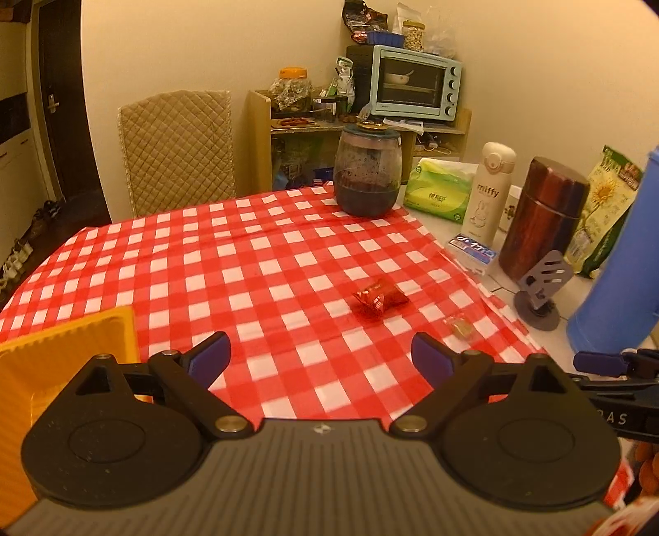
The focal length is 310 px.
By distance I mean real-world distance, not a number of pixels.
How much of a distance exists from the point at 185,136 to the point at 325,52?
0.722m

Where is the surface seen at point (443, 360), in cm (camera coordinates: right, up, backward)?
(4.5, -3.7, -10.2)

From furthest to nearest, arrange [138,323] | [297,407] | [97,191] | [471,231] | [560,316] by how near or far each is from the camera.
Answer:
[97,191]
[471,231]
[560,316]
[138,323]
[297,407]

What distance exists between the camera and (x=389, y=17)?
1.113 m

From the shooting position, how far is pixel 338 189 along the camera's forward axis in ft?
1.814

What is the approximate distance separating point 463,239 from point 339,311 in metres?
0.255

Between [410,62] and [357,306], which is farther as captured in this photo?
[410,62]

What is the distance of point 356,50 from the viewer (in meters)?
1.050

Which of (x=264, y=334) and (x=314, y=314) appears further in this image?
(x=314, y=314)

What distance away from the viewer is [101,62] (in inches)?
32.23

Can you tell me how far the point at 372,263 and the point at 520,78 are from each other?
1014 millimetres

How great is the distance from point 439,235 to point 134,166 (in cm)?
102.6

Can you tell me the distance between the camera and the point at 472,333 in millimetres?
344

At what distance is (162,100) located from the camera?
87.5cm

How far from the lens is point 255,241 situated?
1.579 ft

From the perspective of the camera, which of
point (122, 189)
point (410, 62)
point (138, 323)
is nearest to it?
point (138, 323)

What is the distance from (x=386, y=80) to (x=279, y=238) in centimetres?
93.0

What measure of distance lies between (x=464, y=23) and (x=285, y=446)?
153.5 centimetres

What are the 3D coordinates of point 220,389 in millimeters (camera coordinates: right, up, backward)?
(-100, -129, -276)

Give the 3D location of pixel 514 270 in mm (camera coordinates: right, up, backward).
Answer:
(320, -17, -435)

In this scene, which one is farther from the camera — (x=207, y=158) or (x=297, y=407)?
(x=207, y=158)

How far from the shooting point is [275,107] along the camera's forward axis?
1.077 meters

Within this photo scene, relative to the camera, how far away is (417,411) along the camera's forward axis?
6.3 cm
